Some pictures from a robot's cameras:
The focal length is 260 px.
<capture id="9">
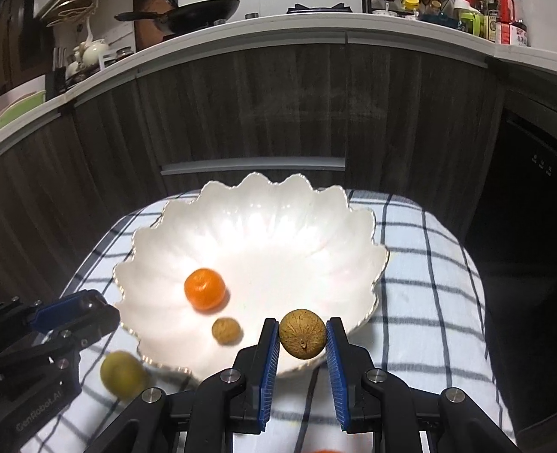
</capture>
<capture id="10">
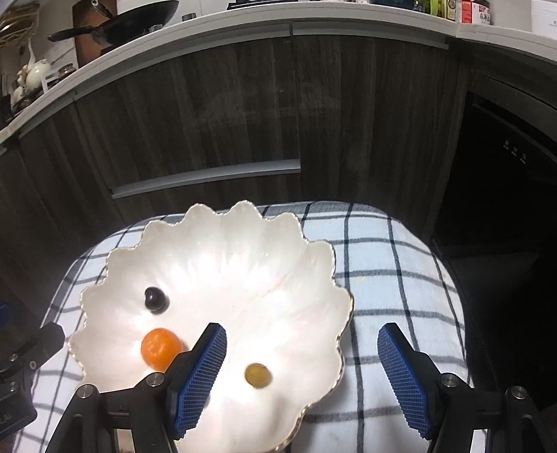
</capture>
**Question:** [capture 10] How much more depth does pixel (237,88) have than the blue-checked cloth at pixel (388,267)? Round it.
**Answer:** Pixel (237,88) is 24 centimeters farther back.

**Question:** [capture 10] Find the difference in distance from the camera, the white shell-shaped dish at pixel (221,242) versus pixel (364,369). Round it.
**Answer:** 11 centimeters farther.

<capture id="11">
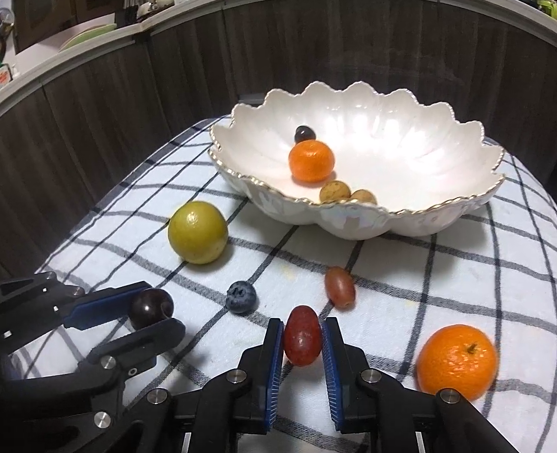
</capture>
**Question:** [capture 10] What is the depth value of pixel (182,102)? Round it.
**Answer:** Depth: 55 centimeters.

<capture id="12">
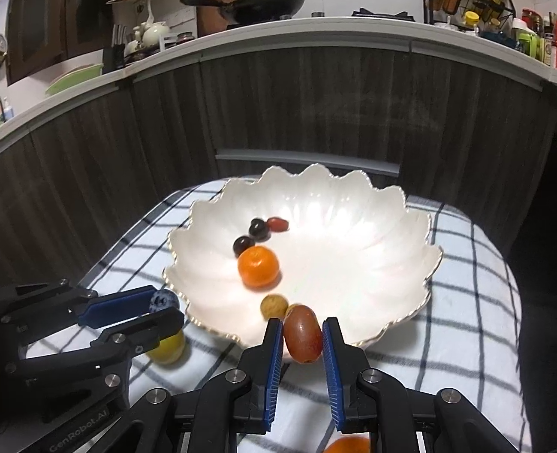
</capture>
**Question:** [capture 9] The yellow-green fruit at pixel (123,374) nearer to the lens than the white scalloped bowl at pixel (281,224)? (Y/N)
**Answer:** Y

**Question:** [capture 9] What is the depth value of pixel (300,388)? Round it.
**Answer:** About 20 centimeters.

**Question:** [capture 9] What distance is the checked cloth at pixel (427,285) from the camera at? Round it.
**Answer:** The depth is 26 centimeters.

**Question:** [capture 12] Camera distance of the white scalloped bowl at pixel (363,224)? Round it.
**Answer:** Depth: 33 centimeters.

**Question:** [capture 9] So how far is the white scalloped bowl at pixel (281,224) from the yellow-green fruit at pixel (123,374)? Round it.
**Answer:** Around 26 centimeters.

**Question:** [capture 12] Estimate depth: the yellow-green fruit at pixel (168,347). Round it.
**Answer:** It's roughly 20 centimeters from the lens.

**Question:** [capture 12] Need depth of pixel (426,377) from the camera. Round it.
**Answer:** It's roughly 17 centimeters from the lens.

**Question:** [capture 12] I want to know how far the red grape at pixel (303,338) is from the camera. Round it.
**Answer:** Approximately 11 centimeters.

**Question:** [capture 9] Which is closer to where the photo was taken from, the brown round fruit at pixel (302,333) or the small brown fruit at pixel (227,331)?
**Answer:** Pretty sure it's the brown round fruit.

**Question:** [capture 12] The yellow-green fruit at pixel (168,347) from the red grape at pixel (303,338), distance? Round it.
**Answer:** They're about 16 centimeters apart.

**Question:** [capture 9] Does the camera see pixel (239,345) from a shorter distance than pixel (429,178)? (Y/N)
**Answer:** Y

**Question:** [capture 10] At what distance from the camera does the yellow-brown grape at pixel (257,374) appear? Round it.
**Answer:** That's 21 centimeters.

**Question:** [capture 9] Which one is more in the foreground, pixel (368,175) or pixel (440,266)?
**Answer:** Looks like pixel (440,266).

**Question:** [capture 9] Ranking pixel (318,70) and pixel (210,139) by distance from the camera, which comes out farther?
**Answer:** Pixel (210,139) is the more distant one.

